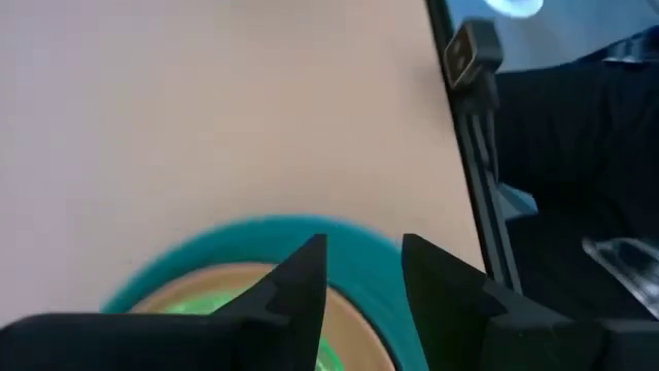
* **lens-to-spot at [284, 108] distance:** 30.1 centimetres.
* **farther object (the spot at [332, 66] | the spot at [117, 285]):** The spot at [332, 66].
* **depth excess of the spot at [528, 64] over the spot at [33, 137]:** 116.0 centimetres.
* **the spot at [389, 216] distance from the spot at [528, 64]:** 152.3 centimetres.
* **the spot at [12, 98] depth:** 28.6 centimetres.
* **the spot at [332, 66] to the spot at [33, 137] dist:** 26.4 centimetres.
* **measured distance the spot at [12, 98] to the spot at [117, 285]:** 19.9 centimetres.
